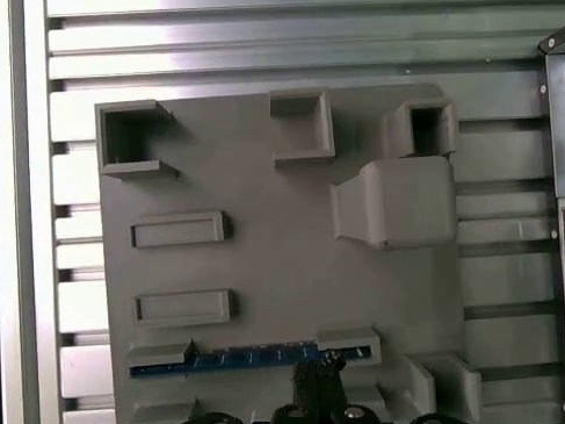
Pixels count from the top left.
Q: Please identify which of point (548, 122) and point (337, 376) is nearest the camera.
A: point (337, 376)
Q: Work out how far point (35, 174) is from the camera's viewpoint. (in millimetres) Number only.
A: 286
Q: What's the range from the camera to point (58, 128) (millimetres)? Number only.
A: 286
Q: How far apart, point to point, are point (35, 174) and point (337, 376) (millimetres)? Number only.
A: 233
